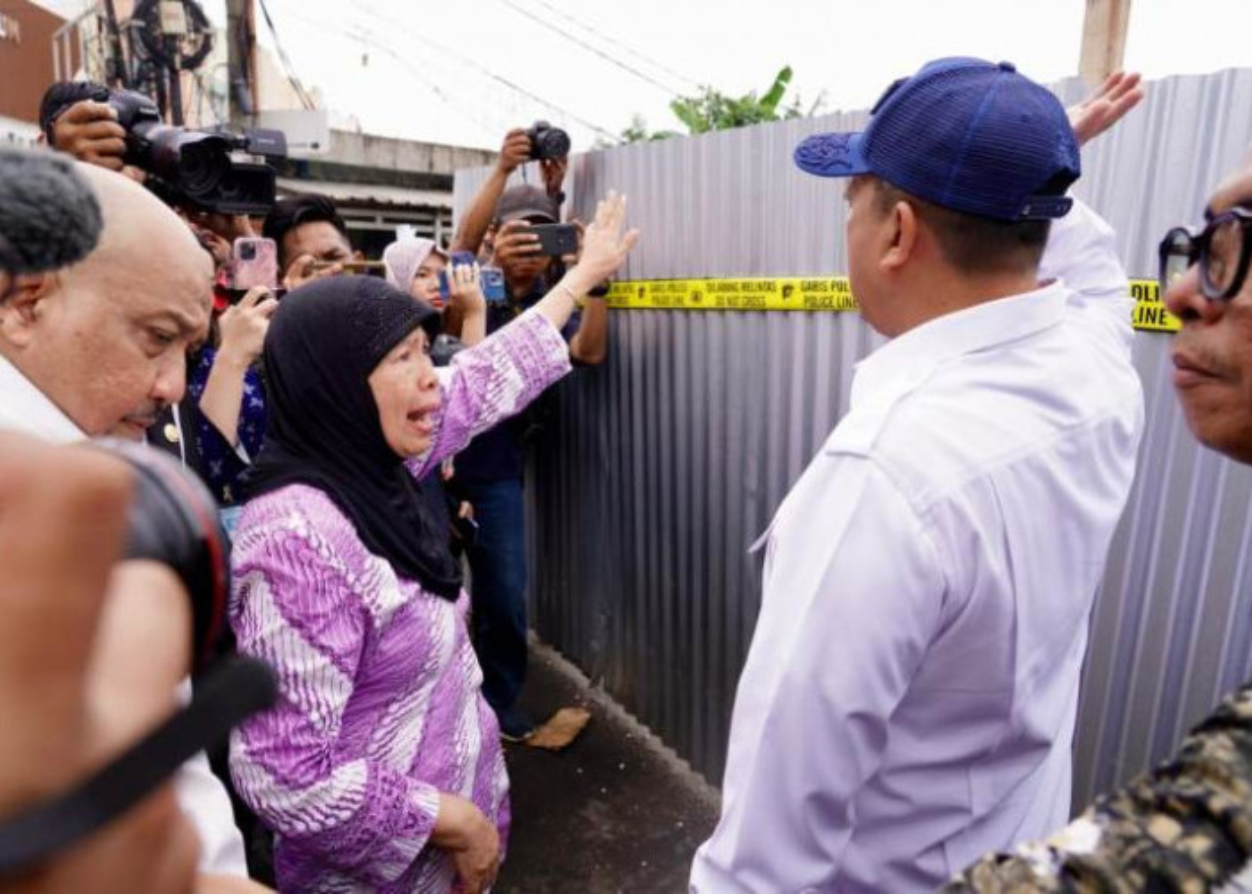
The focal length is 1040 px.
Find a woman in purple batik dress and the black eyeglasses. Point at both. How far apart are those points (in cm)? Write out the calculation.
Woman in purple batik dress: pixel (376, 587), depth ≈ 135.0 cm
Black eyeglasses: pixel (1211, 254), depth ≈ 95.3 cm
Difference across the image ≈ 93.1 cm
Depth difference = 135.0 − 95.3 = 39.7 cm
Straight-line distance = √(difference across the image² + depth difference²) = √(93.1² + 39.7²) = 101.2 cm
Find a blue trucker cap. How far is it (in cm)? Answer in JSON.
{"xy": [963, 143], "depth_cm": 112.6}
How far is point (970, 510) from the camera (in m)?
1.051
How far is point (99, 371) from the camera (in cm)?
115.7
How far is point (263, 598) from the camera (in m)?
1.281
